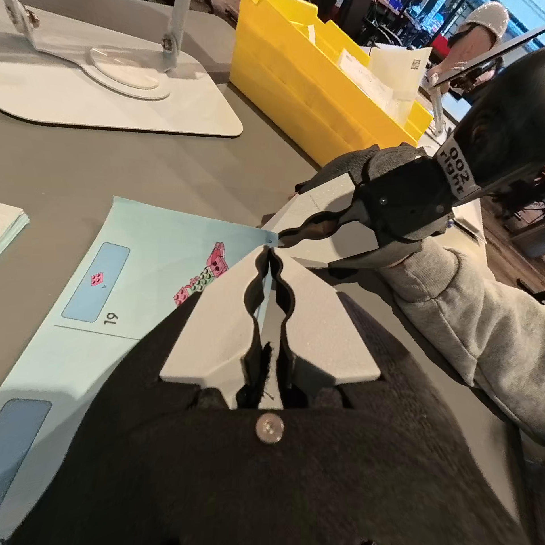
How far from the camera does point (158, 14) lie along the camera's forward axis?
1.131ft

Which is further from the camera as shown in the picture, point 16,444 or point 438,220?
point 438,220

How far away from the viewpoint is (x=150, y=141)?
22.1cm

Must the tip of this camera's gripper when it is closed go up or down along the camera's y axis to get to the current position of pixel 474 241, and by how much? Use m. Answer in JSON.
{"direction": "up", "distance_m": 0.057}

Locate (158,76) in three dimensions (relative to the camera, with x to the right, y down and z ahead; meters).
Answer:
(-0.128, -0.220, 0.257)

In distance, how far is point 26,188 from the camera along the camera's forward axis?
15.3 cm

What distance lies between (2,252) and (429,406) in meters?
0.214

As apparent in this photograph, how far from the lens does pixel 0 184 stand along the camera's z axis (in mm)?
147

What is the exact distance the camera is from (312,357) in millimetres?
69

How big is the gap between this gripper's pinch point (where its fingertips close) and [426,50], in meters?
0.439

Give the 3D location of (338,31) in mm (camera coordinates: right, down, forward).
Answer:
(113, -414, 393)

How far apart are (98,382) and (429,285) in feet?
0.933

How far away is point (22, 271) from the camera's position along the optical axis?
0.433 feet

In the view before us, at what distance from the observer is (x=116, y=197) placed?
17.8cm

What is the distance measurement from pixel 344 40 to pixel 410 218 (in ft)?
1.393

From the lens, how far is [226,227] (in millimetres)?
187

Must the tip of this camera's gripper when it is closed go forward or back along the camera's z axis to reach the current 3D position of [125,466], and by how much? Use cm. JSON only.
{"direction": "back", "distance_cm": 10.8}

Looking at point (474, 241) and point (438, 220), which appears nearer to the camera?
point (438, 220)

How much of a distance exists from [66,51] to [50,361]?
283 millimetres

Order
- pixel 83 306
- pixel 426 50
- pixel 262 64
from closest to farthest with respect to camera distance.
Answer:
1. pixel 83 306
2. pixel 262 64
3. pixel 426 50

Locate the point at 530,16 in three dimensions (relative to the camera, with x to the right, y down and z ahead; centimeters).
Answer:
(452.2, -447.7, 400.1)

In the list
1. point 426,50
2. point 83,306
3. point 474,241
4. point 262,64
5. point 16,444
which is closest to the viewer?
point 16,444

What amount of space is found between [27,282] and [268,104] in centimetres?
34.8

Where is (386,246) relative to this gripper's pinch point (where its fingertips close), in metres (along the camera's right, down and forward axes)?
(0.084, -0.004, 0.017)

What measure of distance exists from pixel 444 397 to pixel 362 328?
0.243 metres

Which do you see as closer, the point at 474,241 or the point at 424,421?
the point at 424,421

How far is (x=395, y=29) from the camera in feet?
13.321
